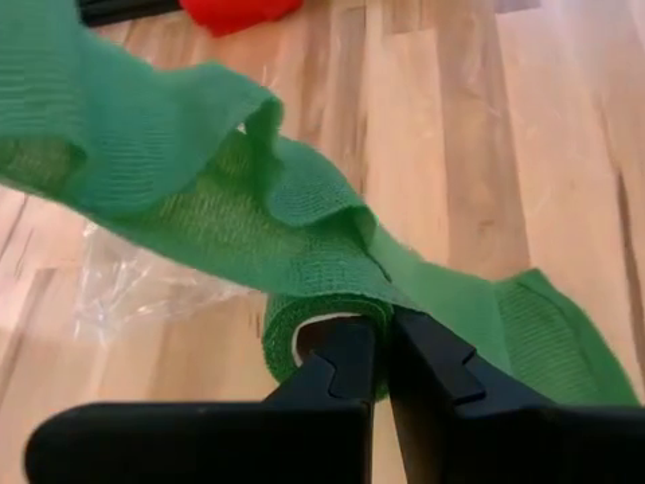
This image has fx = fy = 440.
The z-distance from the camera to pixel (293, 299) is 9.8 cm.
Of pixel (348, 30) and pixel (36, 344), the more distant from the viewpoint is pixel (348, 30).
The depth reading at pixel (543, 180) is 26.5 cm.
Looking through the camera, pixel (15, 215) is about 37.2 cm away.
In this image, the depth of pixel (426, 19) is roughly 35.3 cm.
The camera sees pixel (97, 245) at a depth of 33.4 cm.
